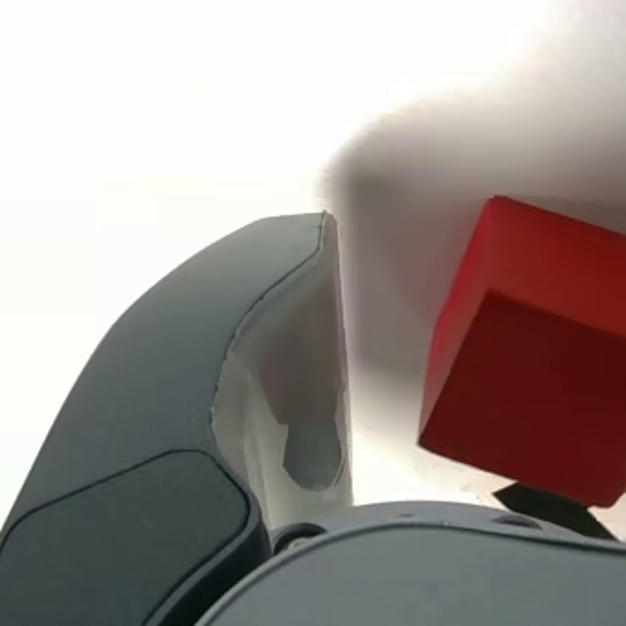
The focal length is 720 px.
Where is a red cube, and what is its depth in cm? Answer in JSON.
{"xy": [562, 351], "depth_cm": 12.3}
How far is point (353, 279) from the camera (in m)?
0.172
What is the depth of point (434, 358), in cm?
15.4
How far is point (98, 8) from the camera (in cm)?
14.9
